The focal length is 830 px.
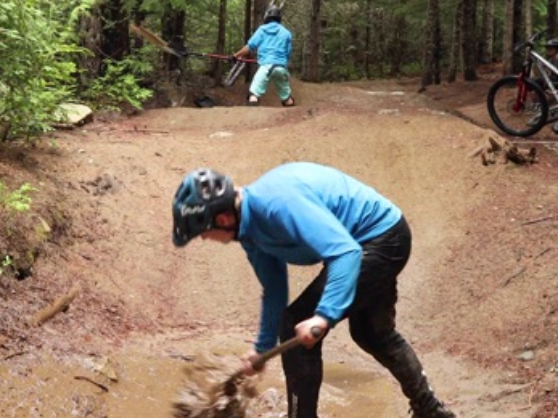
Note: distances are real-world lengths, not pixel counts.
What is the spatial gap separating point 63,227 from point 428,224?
4240 millimetres

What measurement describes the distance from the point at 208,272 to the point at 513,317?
3.33 meters

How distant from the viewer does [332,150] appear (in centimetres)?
1160

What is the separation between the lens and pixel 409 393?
16.8 ft

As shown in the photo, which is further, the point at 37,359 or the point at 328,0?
the point at 328,0

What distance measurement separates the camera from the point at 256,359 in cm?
457

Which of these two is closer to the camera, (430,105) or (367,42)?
(430,105)

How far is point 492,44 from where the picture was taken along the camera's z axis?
118ft

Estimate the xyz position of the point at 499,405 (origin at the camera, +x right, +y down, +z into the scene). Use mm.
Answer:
(1516, 1365, 5916)

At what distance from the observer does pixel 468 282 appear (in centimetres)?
856

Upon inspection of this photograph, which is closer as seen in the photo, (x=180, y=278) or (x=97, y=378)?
(x=97, y=378)

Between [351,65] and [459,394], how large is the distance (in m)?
32.4

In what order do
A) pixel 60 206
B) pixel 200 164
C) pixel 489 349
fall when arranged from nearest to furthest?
pixel 489 349 → pixel 60 206 → pixel 200 164

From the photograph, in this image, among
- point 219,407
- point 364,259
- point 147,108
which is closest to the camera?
point 364,259

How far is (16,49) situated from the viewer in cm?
793

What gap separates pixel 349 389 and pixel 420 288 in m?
2.49

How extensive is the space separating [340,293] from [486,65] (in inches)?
1185

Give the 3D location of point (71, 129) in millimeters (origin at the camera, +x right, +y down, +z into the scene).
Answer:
(-3113, -1201, 12335)

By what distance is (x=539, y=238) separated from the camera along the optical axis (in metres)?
8.67

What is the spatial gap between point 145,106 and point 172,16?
4.15 m

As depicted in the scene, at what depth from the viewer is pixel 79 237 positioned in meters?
8.70

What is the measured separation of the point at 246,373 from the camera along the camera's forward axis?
15.4 feet

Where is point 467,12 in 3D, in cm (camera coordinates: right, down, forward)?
(541, -570, 2504)
